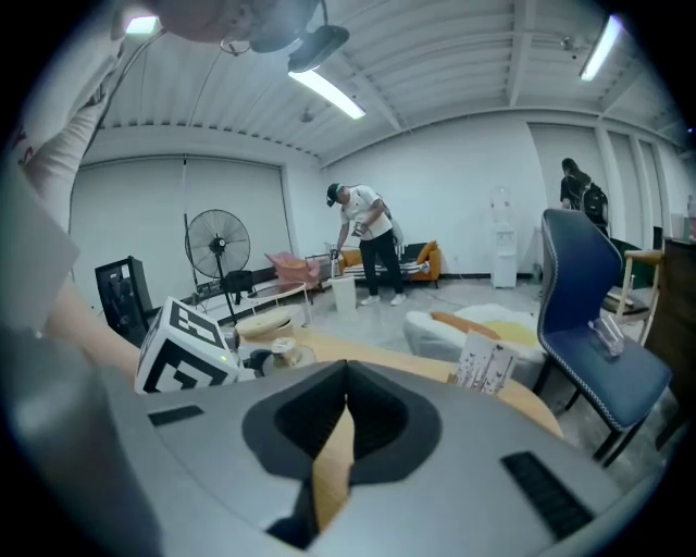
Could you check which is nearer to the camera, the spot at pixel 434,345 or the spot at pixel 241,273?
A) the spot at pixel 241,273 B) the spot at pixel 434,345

B) the spot at pixel 434,345

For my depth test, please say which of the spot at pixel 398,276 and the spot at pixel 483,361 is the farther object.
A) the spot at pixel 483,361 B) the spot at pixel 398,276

B) the spot at pixel 398,276

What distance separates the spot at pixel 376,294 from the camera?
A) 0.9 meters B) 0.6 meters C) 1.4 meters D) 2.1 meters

D) 2.1 meters

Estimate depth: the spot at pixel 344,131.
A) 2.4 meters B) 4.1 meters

A) 2.4 meters

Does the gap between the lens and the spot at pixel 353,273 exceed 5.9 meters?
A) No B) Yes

A) No

